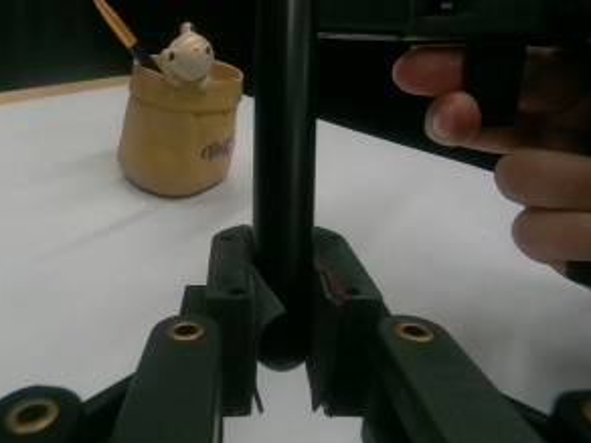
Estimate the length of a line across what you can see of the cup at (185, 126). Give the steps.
Actual size ≈ 7.5 cm
Edges: (123, 117), (235, 135)
Size in the image = sqrt((235 - 123)^2 + (135 - 117)^2) = 113 px
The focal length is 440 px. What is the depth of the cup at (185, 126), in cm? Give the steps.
Distance from the camera = focal length * actual size / size in the image = 440 * 7.5 / 113 = 29.2 cm
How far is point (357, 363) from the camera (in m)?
0.069
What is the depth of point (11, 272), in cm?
21.4
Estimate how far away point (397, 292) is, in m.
0.250
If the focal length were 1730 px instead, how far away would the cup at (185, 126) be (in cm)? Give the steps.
Distance from the camera = focal length * actual size / size in the image = 1730 * 7.5 / 113 = 114.8 cm
